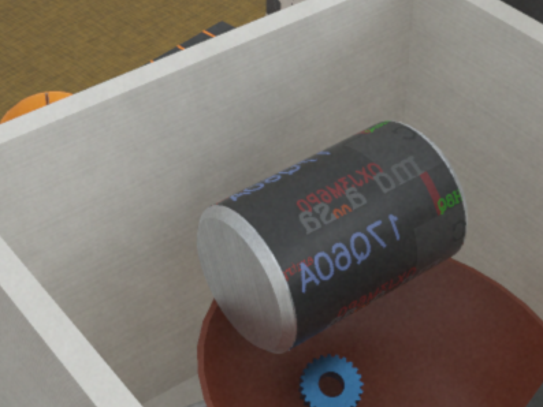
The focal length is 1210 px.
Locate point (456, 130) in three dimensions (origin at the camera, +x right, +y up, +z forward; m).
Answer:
(0.101, 0.040, 0.671)

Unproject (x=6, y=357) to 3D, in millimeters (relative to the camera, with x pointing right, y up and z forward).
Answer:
(-110, -64, 499)

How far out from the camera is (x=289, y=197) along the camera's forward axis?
54.2 cm

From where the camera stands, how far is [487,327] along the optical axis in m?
0.626

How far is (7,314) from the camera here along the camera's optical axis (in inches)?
18.53

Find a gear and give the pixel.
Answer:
(322, 400)

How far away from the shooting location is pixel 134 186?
597mm

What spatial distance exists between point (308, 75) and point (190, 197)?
0.290 feet

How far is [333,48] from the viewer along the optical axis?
2.080 feet

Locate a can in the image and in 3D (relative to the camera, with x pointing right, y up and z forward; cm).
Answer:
(331,234), at (2.6, -1.3, 53.7)

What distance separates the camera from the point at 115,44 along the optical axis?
260.6 centimetres

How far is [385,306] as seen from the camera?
638mm

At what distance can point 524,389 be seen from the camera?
1.983 feet
